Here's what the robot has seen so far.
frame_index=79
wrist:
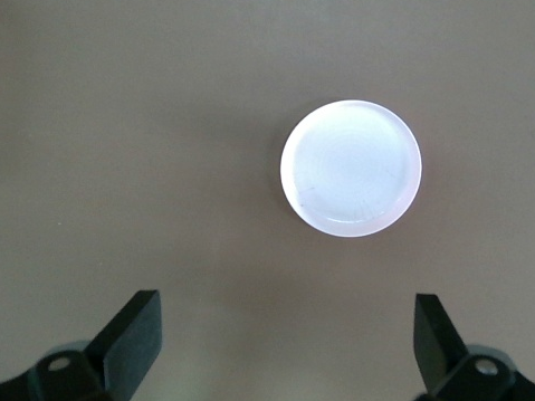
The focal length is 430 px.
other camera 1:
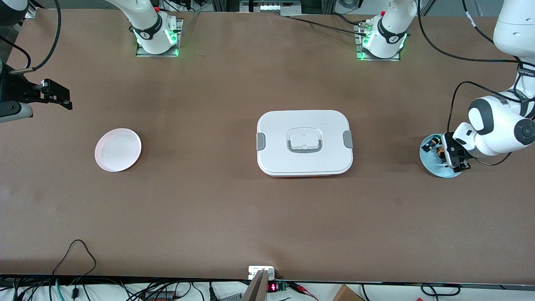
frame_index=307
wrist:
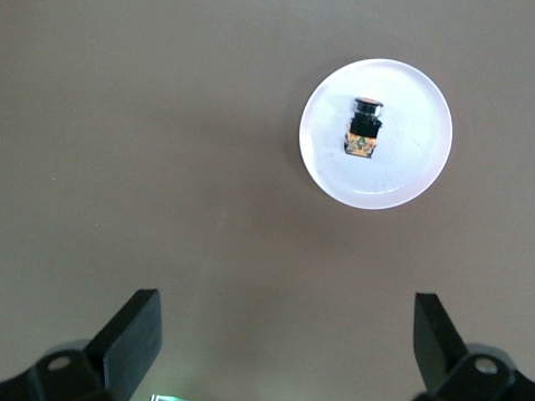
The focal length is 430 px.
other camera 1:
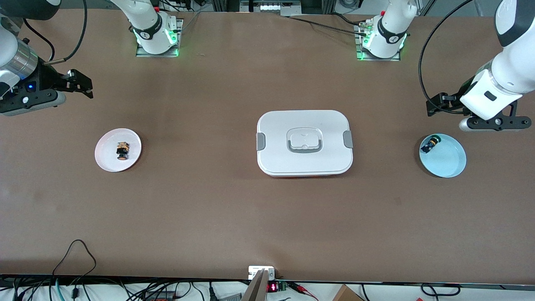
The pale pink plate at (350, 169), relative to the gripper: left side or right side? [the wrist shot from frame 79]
right
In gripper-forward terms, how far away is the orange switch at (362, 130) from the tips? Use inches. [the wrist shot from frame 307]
13.8
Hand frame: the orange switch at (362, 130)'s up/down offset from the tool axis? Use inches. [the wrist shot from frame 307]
up: 1.4
